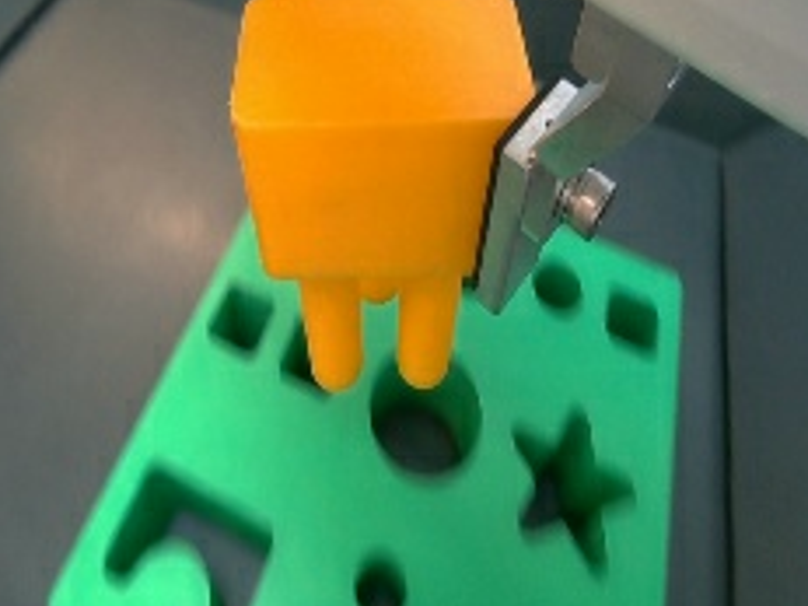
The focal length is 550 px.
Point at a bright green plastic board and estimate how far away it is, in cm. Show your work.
Pixel: (376, 537)
Opposite edges: (113, 477), (669, 489)
Apparent size = sqrt((669 - 113)^2 + (489 - 477)^2) = 556 px
Real size ≈ 24.4 cm
Distance from the camera = focal length * real size / apparent size = 550 * 24.4 / 556 = 24.1 cm
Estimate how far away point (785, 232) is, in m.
0.328
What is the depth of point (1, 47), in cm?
41.9
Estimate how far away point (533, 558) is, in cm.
22.7
